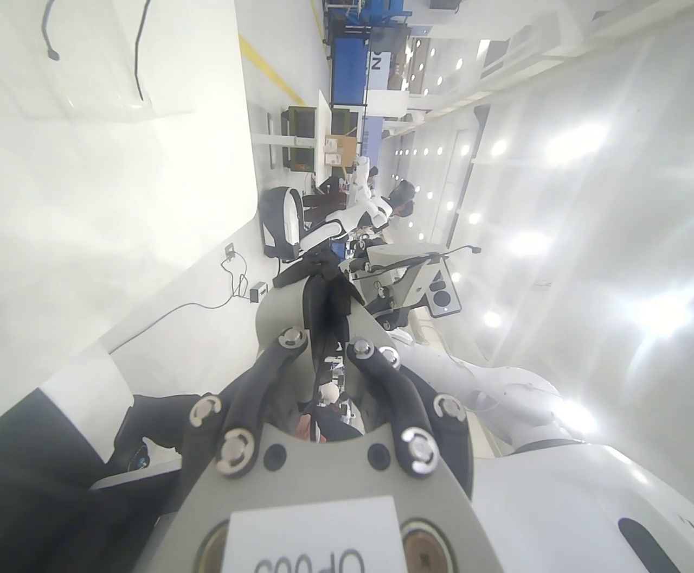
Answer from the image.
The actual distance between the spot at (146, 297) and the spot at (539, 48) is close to 19.5 ft.
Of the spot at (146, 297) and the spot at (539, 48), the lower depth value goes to the spot at (146, 297).
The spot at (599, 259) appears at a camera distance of 10.4 ft.
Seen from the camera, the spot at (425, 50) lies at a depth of 17.7 ft.
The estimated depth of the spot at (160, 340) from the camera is 3.7 ft.
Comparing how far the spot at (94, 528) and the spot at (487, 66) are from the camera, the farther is the spot at (487, 66).
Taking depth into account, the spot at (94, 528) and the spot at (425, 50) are 26.0 ft apart.
